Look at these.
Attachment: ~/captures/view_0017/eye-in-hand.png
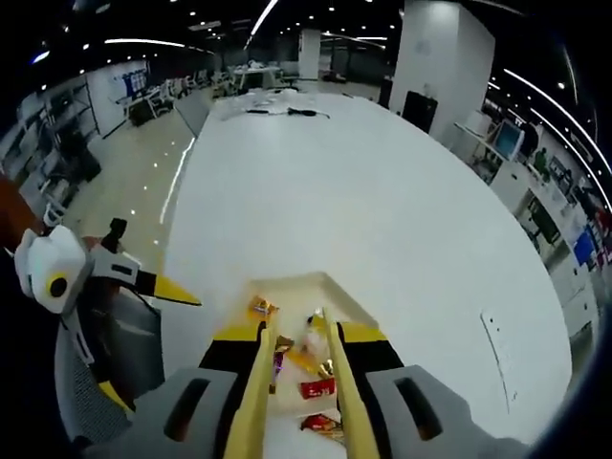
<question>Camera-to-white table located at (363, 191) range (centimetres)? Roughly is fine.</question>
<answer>48 centimetres</answer>
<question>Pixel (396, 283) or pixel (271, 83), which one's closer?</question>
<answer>pixel (396, 283)</answer>
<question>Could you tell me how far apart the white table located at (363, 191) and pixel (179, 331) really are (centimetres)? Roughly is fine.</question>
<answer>49 centimetres</answer>
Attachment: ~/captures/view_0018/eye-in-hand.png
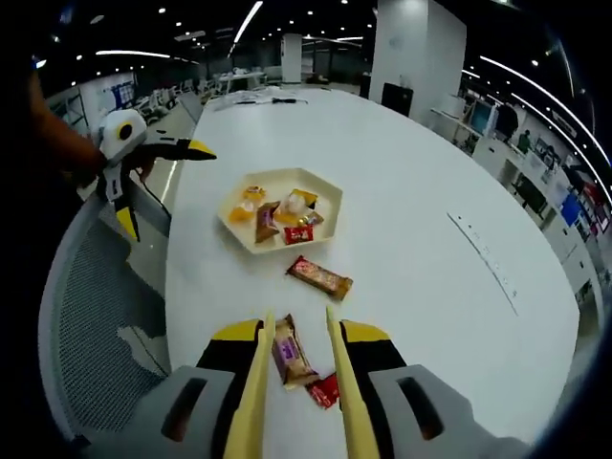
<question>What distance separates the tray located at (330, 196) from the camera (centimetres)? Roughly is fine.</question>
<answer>37 centimetres</answer>
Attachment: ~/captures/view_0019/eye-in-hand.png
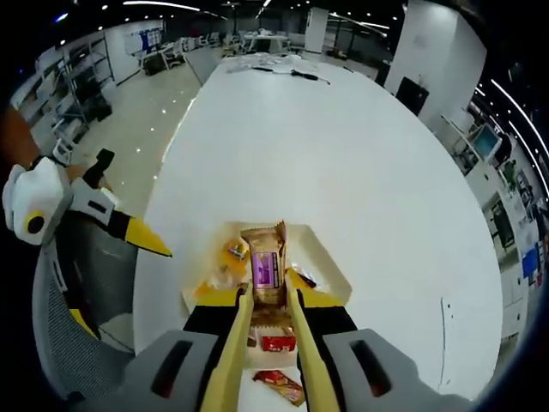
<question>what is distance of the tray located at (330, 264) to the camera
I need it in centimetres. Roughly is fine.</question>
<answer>23 centimetres</answer>
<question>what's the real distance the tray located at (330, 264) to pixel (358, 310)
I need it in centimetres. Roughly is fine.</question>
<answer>9 centimetres</answer>
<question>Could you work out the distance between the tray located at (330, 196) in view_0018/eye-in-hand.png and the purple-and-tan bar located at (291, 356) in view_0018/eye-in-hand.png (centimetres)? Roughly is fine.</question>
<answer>28 centimetres</answer>
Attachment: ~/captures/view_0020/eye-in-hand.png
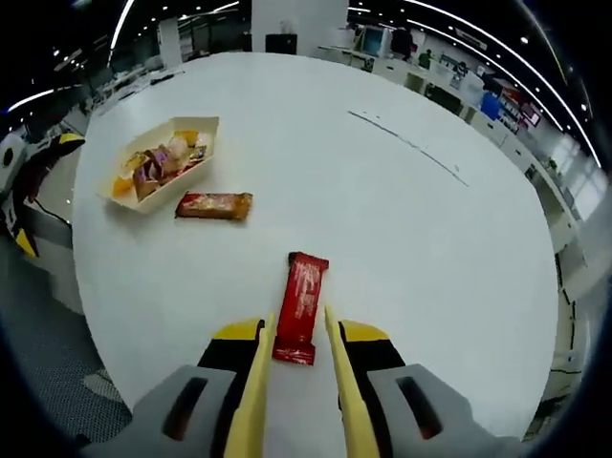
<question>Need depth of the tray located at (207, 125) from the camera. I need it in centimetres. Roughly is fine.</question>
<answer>27 centimetres</answer>
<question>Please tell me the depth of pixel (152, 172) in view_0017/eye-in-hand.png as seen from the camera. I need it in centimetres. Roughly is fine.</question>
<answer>220 centimetres</answer>
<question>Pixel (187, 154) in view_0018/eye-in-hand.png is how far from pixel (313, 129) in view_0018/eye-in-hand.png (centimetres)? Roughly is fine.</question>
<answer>53 centimetres</answer>
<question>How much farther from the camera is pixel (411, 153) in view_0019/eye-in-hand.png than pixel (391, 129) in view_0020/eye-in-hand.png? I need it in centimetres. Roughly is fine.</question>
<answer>12 centimetres</answer>
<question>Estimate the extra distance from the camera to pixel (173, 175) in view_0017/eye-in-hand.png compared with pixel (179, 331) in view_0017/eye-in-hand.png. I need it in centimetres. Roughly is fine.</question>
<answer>189 centimetres</answer>
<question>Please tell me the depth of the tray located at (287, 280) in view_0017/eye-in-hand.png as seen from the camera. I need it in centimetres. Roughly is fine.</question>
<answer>29 centimetres</answer>
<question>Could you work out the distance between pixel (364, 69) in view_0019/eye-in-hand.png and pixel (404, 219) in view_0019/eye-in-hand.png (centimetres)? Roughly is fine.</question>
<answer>500 centimetres</answer>
